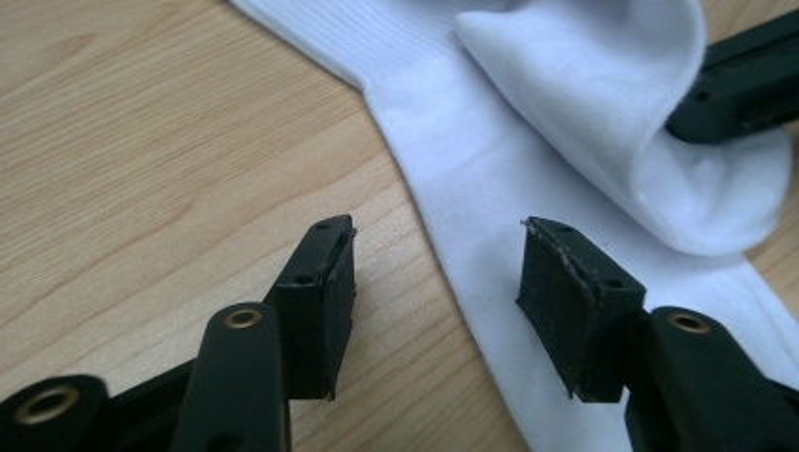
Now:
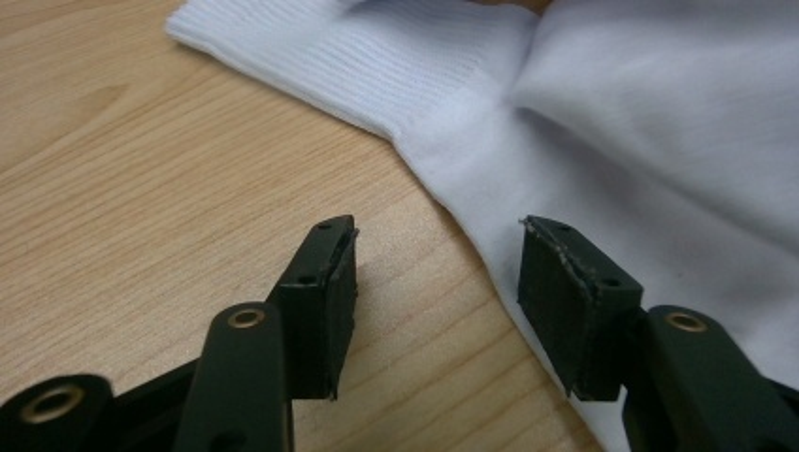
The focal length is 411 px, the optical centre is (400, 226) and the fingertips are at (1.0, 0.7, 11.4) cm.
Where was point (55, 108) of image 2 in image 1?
[27, 54]
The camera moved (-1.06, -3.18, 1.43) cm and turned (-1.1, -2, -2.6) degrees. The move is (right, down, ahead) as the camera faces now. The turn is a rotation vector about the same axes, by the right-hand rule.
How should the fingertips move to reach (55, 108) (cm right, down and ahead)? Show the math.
Same point in image 1: (27, 54)
Lens distortion: small
With the camera's turn undone = (27, 54) rotated by (1.1, 2, 2.6) degrees = (57, 34)
Disparity in y = 34 − 108 = -74 px
Pixels from centre = 34 − 226 = -192 px
Depth = (focal length × move down − pixels from centre × move ahead) / disparity = (411 × (-3.18) − (-192) × 1.43) / (-74) = (-1306.98 − (-274.56)) / (-74) = -1032.42 / (-74) = 14.0 cm
Right of the camera ≈ -11.9 cm
Down from the camera ≈ -4.1 cm
From the fingertips = (right, down, depth) − fingertips = (-11.9, -4.1, 14.0) − (1.0, 0.7, 11.4) = (-12.9, -4.8, 2.6) cm
If I closed now, would that point be between the fingertips? no
